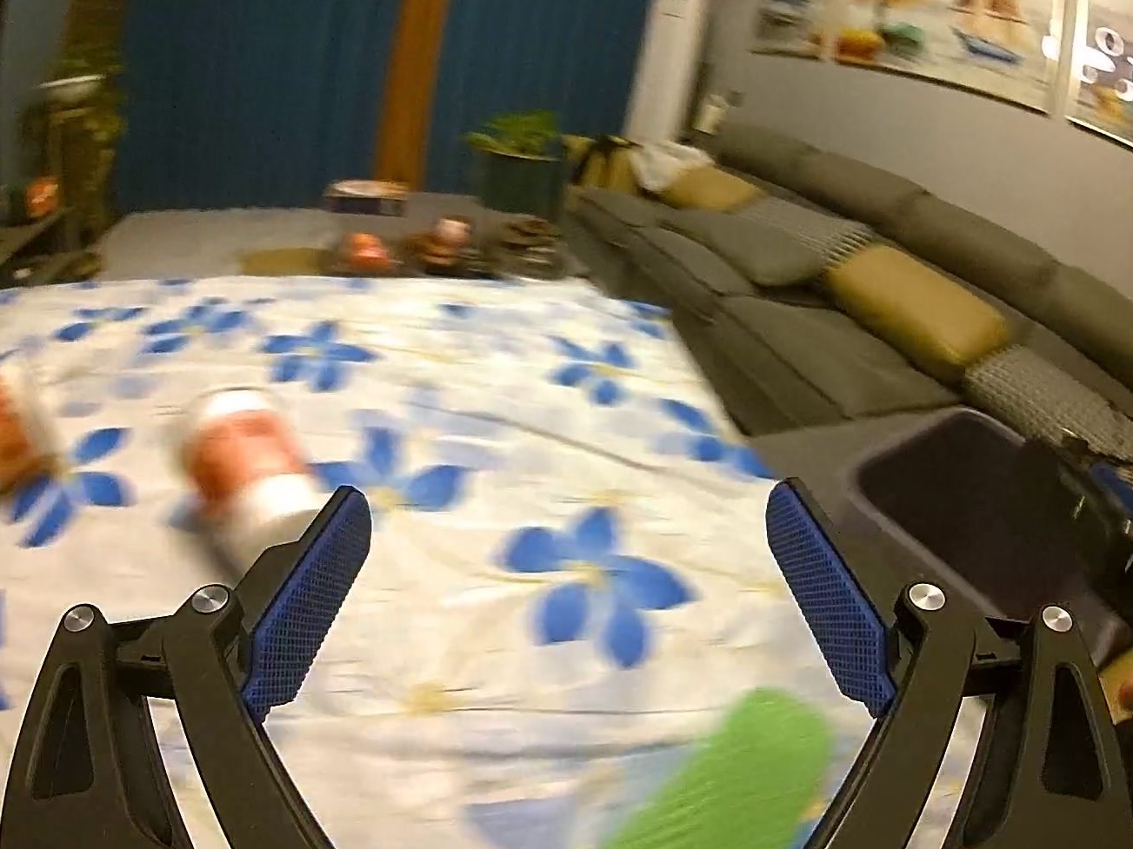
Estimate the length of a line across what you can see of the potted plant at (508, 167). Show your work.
Real size ≈ 20.0 cm
Edge pixels: (479, 170), (559, 163)
Size in pixels = √((559 − 479)² + (170 − 163)²) = 80 px
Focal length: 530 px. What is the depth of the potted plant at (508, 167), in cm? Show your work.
Depth = focal length × real size ÷ size in pixels = 530 × 20.0 ÷ 80 = 132.5 cm
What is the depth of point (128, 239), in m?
2.004
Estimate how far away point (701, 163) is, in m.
2.537
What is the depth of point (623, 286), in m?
2.139
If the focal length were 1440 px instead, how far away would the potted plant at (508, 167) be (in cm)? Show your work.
Depth = focal length × real size ÷ size in pixels = 1440 × 20.0 ÷ 80 = 360.0 cm
